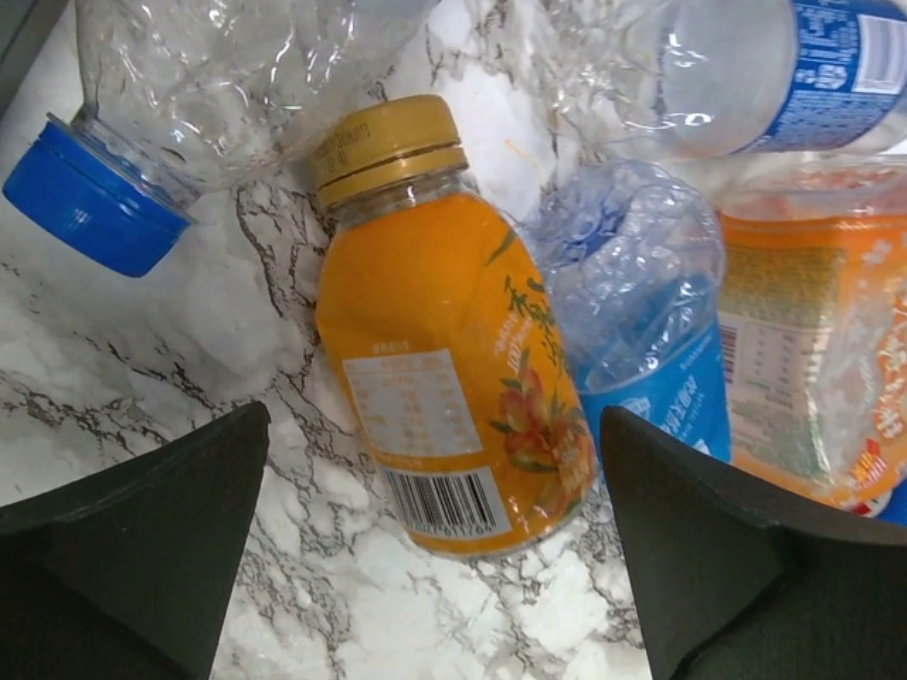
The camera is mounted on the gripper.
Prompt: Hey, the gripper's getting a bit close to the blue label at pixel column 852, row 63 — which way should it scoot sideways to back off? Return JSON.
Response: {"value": "left"}

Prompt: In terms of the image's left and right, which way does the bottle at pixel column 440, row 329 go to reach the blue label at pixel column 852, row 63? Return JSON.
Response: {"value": "right"}

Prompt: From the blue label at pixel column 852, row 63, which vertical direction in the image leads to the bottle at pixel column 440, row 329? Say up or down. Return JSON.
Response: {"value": "down"}

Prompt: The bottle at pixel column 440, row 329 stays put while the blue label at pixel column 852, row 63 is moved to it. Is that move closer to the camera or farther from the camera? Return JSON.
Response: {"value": "closer"}

